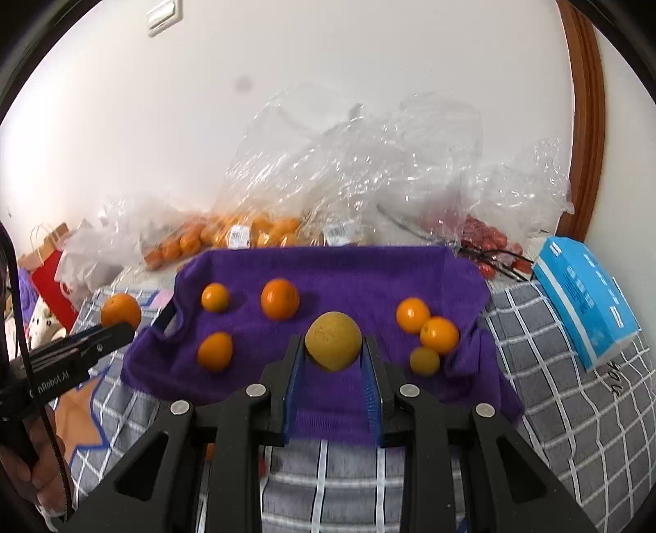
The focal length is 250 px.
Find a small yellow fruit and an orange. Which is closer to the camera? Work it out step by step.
Small yellow fruit: pixel (333, 339), depth ≈ 10.7 cm
Orange: pixel (281, 298), depth ≈ 24.2 cm
Depths: 10.7 < 24.2
Answer: small yellow fruit
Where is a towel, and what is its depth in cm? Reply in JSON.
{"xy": [363, 283], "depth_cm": 29.0}
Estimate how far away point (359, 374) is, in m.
0.20
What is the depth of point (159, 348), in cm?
21.7
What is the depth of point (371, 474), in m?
0.14
